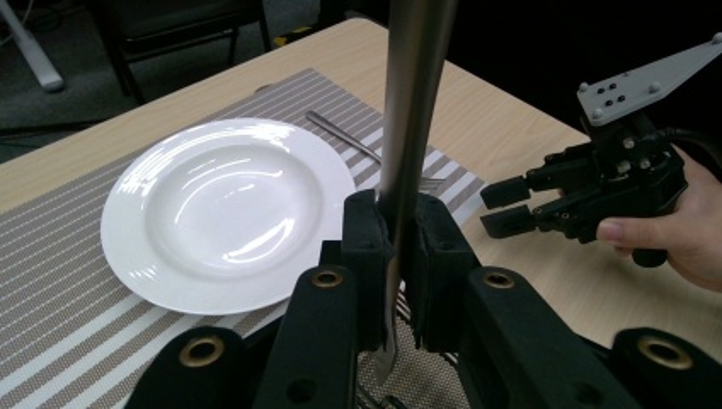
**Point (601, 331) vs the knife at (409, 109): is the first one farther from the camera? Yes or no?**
Yes.

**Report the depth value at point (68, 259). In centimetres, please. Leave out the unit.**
31.0

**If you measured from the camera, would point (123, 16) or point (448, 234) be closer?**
point (448, 234)

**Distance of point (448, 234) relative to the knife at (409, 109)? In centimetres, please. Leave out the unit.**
3.1

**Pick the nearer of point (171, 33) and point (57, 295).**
point (57, 295)

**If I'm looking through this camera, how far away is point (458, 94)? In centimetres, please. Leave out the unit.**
50.2

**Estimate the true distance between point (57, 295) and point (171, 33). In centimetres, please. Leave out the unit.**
90.7

